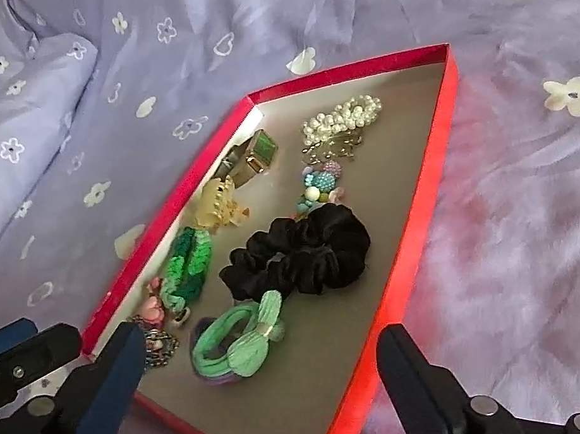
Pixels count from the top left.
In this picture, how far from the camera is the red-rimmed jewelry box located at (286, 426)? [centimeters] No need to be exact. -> Roughly 16 centimeters from the viewpoint.
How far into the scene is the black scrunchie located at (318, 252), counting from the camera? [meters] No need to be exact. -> 0.19 meters from the camera.
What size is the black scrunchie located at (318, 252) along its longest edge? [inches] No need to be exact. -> around 3 inches
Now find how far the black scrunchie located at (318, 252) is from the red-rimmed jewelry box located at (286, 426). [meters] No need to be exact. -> Straight line: 0.08 meters.
